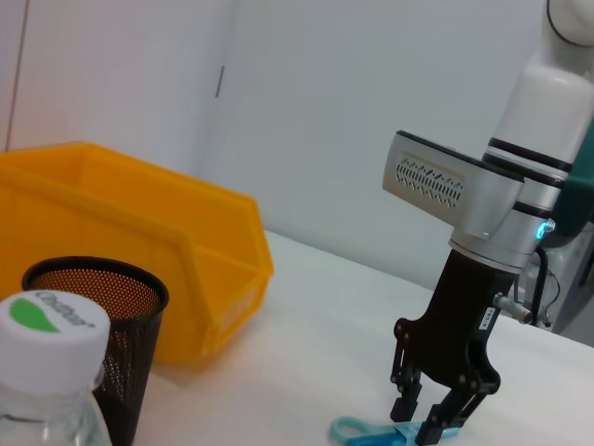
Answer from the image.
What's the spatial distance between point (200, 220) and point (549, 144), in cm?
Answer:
The distance is about 31.1 cm.
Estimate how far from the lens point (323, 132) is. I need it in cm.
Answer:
Approximately 86.4 cm.
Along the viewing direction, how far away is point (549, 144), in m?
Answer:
It's about 0.403 m away.
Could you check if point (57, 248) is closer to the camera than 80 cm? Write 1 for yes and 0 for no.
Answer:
1
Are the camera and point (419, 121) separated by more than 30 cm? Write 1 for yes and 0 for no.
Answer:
1
